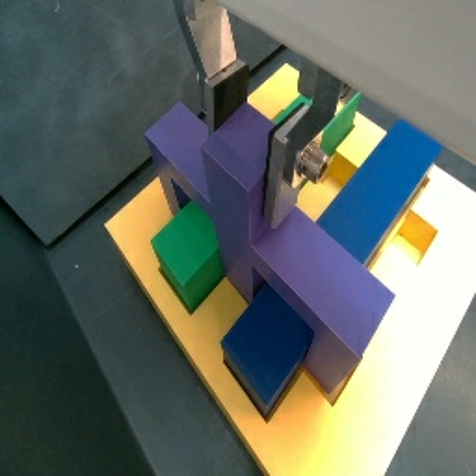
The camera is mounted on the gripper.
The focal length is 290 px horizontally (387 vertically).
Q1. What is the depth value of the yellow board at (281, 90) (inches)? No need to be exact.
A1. 12in.

